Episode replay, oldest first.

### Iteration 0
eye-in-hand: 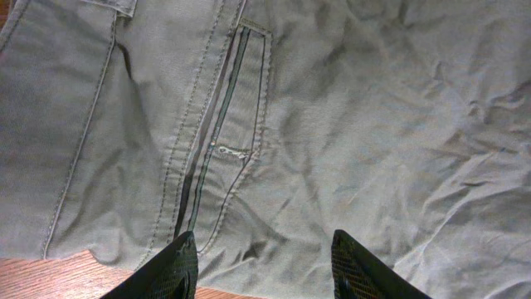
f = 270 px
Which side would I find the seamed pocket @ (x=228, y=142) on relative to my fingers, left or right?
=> left

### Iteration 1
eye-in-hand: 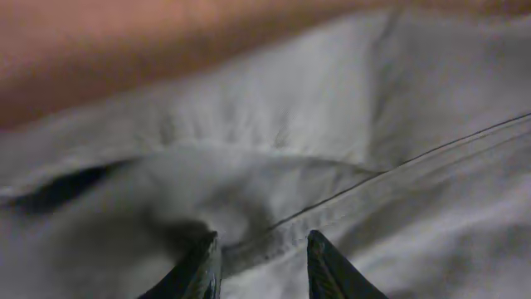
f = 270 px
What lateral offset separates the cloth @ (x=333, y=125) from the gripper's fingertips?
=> 0.04 m right
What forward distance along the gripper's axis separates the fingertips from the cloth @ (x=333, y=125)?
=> 0.07 m

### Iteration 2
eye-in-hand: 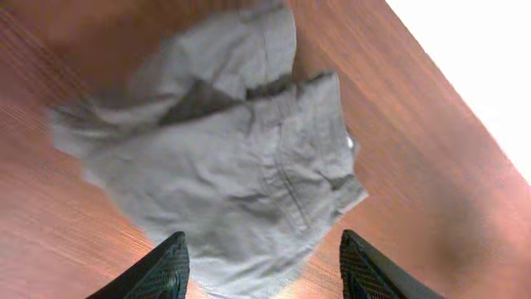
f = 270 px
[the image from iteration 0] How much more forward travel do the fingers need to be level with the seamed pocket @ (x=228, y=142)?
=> 0.08 m
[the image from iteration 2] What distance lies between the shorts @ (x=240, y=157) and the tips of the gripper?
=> 0.17 m
